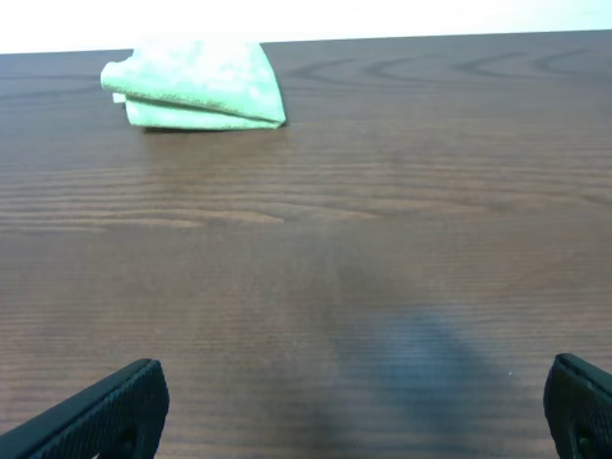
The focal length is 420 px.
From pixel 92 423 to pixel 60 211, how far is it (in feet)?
1.082

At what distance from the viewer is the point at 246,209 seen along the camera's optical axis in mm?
339

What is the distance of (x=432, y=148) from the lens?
0.375 metres

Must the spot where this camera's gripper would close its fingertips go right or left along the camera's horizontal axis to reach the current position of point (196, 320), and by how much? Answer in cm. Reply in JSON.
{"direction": "left", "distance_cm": 7.7}

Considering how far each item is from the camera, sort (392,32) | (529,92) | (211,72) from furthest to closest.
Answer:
(392,32), (529,92), (211,72)

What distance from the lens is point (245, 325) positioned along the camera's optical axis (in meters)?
0.263

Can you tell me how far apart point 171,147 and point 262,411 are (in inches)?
10.92

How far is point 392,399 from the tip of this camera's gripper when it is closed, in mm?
143

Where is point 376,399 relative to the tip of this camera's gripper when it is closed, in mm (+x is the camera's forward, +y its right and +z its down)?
(126, 30, 58)

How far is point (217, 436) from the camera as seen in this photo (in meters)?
0.218

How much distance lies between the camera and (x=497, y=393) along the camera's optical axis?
0.704 feet

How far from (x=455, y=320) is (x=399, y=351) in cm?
4.2

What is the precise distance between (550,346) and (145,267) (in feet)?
0.888

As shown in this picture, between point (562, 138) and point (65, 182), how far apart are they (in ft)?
1.496

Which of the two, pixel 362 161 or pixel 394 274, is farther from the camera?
pixel 362 161

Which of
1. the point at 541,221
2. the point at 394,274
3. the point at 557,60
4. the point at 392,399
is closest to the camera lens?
the point at 392,399

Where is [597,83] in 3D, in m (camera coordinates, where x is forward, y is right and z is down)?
(0.436, 0.331, -0.166)

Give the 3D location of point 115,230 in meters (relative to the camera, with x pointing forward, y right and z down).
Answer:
(0.336, -0.146, 0.001)

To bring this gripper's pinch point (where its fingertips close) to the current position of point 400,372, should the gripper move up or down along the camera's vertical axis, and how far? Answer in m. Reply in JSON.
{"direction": "down", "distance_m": 0.047}

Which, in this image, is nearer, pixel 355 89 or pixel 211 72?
pixel 211 72

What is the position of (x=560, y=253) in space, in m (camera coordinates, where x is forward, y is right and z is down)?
(0.275, 0.180, 0.017)

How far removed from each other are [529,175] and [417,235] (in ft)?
0.410

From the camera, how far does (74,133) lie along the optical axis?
1.457ft

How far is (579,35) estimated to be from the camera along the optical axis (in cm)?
53.0

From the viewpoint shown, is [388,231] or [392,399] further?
[388,231]

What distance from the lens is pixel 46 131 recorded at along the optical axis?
450mm

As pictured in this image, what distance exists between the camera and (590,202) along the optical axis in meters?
0.307
